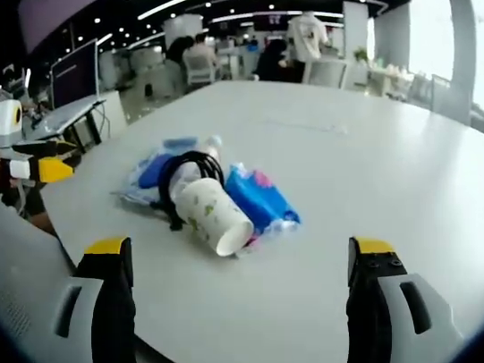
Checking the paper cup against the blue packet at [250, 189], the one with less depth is the paper cup.
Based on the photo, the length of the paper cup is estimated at 98 millimetres.
